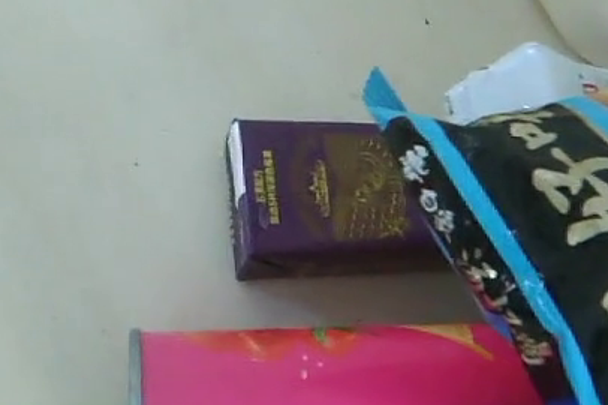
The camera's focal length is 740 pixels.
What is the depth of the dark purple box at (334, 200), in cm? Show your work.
Actual span: about 5.2 cm
Opposite edges: (331, 123), (338, 273)
Span in the image = sqrt((338 - 331)^2 + (273 - 123)^2) = 150 px
Depth = focal length * actual span / span in the image = 740 * 5.2 / 150 = 25.7 cm
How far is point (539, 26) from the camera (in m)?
0.345
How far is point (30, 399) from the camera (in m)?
0.228
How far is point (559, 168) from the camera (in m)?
0.167
